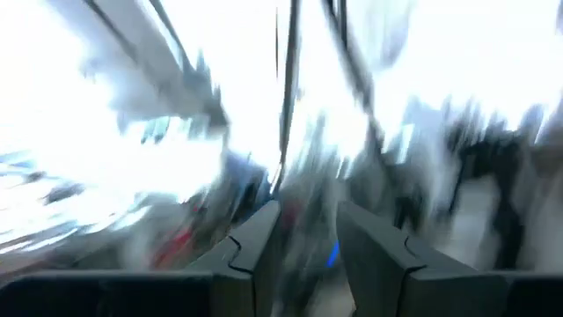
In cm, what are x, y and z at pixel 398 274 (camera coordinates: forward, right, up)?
(6.1, 2.5, -2.4)

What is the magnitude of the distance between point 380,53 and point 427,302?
0.614 m

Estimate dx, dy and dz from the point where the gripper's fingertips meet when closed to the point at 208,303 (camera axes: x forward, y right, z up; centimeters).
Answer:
(-7.4, -2.0, 0.1)

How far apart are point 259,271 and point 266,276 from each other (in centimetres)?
1.2

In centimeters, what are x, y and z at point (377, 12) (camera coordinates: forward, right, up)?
(56.8, 18.8, 29.8)

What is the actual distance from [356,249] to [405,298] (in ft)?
0.086

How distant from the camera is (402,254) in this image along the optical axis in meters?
0.065

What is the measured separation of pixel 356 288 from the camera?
0.086m

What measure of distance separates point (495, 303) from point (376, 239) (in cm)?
3.6

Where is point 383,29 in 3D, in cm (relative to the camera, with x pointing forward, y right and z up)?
(57.5, 20.1, 26.8)

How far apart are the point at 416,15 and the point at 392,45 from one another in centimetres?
7.1

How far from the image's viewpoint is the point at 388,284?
0.218 feet

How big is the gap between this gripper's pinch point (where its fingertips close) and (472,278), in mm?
71

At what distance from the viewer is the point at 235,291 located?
4.6cm

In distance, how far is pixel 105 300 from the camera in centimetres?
3.5

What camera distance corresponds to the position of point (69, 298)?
0.116 feet

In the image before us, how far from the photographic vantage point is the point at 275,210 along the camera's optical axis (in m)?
0.095

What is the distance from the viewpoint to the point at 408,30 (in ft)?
1.872

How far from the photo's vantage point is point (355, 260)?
3.39 inches

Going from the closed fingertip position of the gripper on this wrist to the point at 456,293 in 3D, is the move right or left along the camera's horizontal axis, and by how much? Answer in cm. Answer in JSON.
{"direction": "right", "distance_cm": 1.7}

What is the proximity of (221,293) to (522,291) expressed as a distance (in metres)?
0.039
